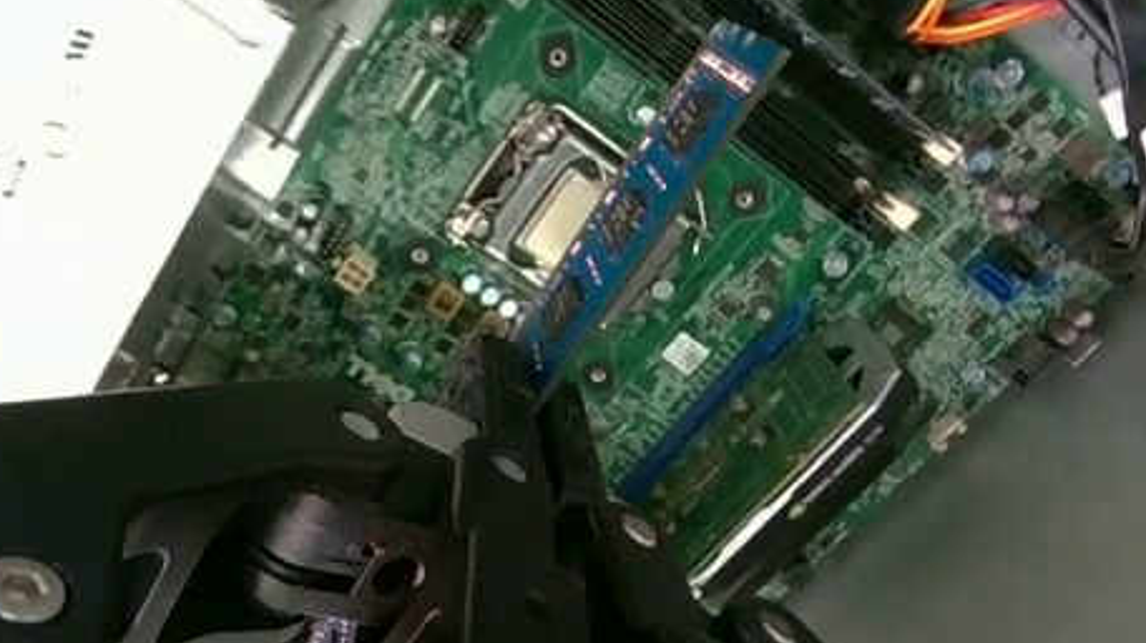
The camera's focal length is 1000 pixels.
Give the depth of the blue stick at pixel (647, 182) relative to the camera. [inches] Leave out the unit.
6.0
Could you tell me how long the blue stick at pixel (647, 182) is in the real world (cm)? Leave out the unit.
5.8
